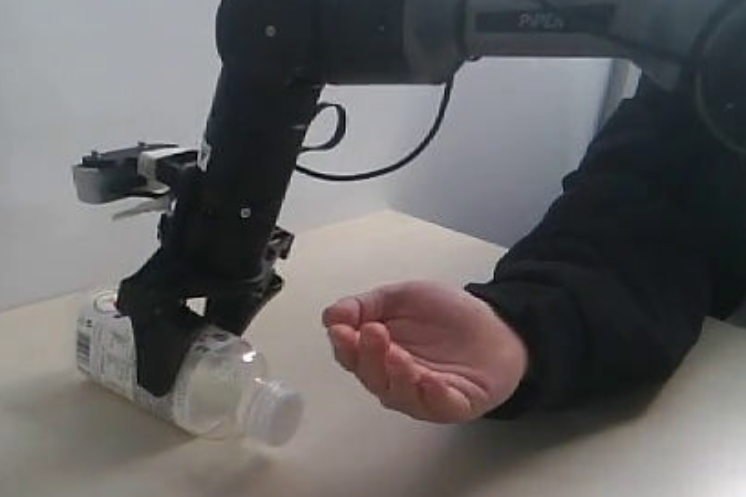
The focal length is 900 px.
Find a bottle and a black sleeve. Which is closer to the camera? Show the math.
Bottle: at (222, 397), depth ~ 57.8 cm
Black sleeve: at (640, 253), depth ~ 73.9 cm
Compare the depths: 57.8 < 73.9
Answer: bottle
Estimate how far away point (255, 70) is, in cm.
47.0
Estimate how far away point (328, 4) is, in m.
0.45
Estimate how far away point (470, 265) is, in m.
0.93
